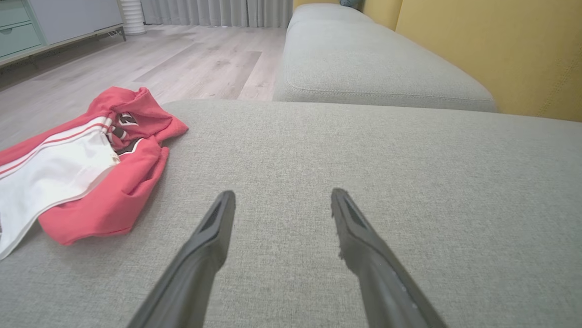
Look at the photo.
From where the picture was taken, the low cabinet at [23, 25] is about 1.458 meters away.
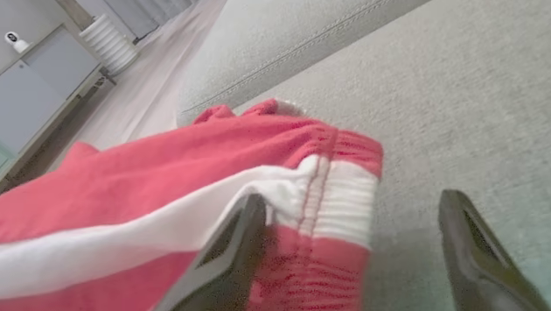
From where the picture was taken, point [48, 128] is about 2.644 meters away.
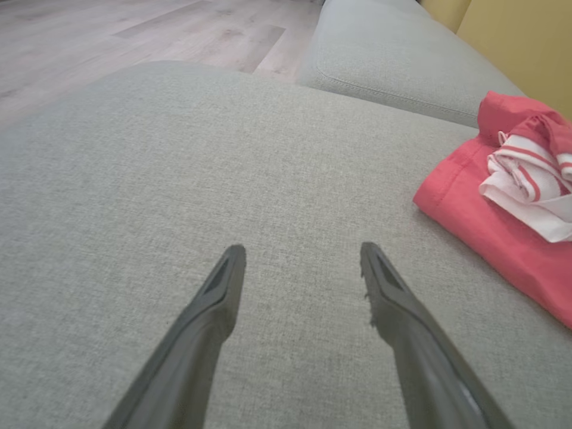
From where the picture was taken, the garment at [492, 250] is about 0.179 meters away.
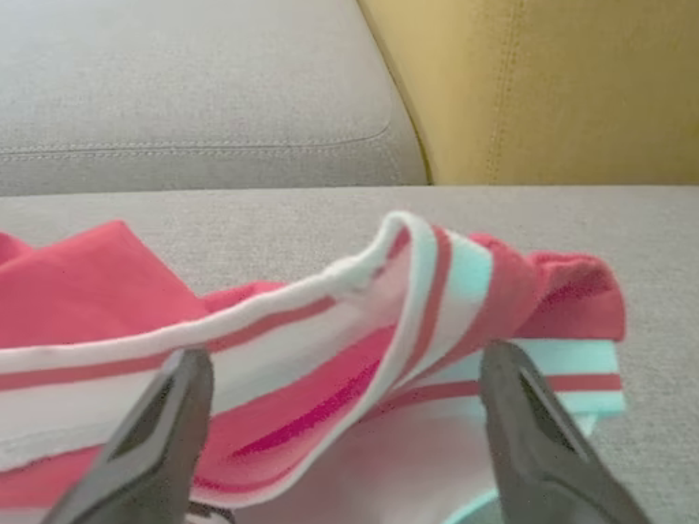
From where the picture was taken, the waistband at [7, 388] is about 0.114 meters away.
